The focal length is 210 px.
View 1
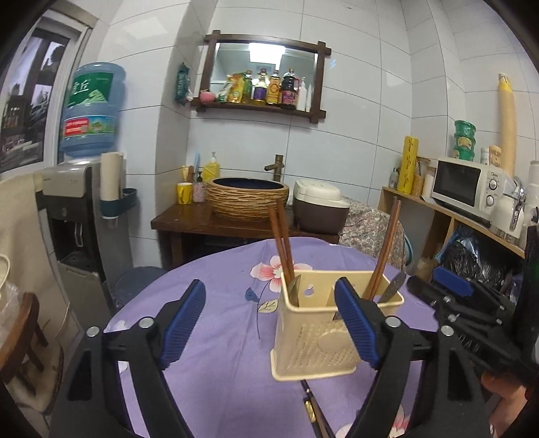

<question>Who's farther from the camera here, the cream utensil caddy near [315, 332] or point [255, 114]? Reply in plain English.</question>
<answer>When the cream utensil caddy near [315, 332] and point [255, 114] are compared by camera distance, the farther is point [255, 114].</answer>
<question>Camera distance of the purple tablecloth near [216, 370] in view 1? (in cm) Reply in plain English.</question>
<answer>By my estimate, the purple tablecloth near [216, 370] in view 1 is 23.5 centimeters from the camera.</answer>
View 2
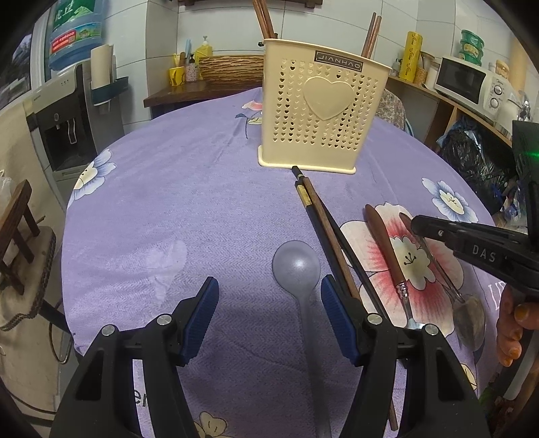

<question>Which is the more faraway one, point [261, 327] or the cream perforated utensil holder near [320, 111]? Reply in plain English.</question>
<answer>As for point [261, 327] and the cream perforated utensil holder near [320, 111], the farther away is the cream perforated utensil holder near [320, 111].</answer>
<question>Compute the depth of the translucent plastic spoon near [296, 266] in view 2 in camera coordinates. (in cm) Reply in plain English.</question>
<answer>The z-distance from the camera to the translucent plastic spoon near [296, 266] in view 2 is 14.0 centimeters.</answer>
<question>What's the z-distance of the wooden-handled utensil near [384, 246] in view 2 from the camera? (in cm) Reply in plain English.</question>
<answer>The camera depth at the wooden-handled utensil near [384, 246] in view 2 is 16.8 centimeters.</answer>
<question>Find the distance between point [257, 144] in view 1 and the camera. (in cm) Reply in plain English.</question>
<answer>Relative to the camera, point [257, 144] in view 1 sits at a depth of 112.1 centimeters.</answer>
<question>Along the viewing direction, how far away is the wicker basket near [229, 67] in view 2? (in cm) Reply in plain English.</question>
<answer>From where the picture was taken, the wicker basket near [229, 67] in view 2 is about 60.6 centimeters away.</answer>
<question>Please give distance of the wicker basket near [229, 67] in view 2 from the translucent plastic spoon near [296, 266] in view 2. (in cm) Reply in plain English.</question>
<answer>Between the wicker basket near [229, 67] in view 2 and the translucent plastic spoon near [296, 266] in view 2, the distance is 80.2 centimeters.</answer>
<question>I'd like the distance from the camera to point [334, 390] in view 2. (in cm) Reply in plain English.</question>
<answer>Point [334, 390] in view 2 sits 9.3 centimeters from the camera.</answer>
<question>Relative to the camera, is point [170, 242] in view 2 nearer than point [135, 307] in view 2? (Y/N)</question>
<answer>N</answer>
